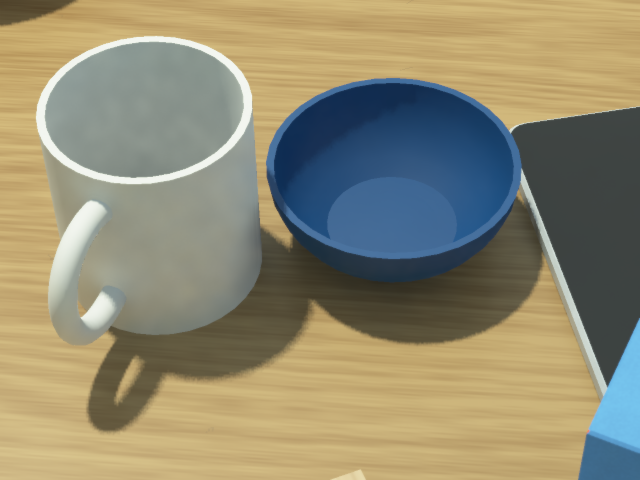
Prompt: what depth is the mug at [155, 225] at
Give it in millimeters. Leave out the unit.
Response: 561

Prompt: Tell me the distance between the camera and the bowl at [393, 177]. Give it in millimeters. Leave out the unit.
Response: 655

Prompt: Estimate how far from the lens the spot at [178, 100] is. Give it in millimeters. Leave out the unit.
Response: 616

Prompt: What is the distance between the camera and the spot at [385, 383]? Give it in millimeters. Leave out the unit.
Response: 589

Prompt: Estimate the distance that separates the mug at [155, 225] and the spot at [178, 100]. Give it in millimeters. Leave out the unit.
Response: 74

